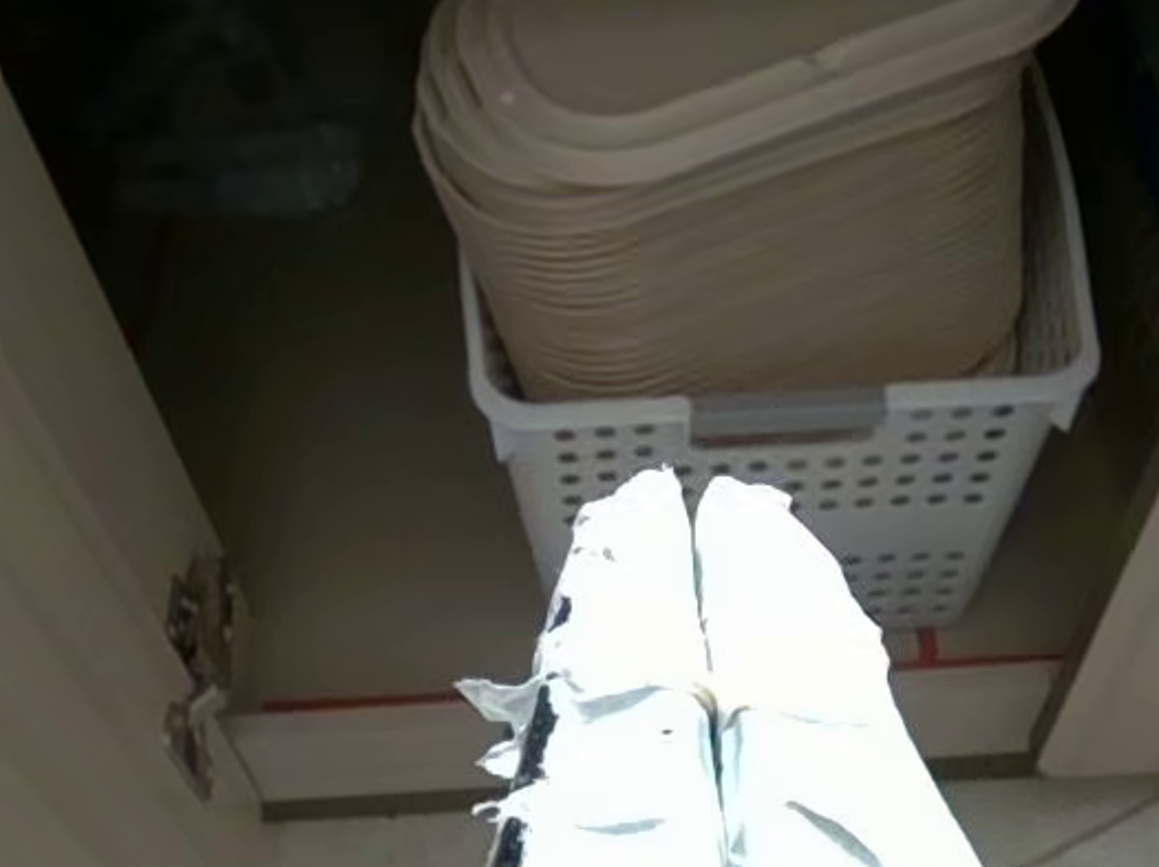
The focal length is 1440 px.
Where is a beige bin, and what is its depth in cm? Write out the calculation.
Location: (718, 62)
Opposite edges: (418, 136), (1020, 106)
Apparent size = √((1020 - 418)² + (136 - 106)²) = 603 px
Actual size ≈ 22.9 cm
Depth = focal length × actual size / apparent size = 1440 × 22.9 / 603 = 54.7 cm
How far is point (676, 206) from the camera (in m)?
0.521
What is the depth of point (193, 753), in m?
0.636
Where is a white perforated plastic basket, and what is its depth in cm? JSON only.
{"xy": [895, 459], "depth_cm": 62.2}
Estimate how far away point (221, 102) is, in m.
0.962
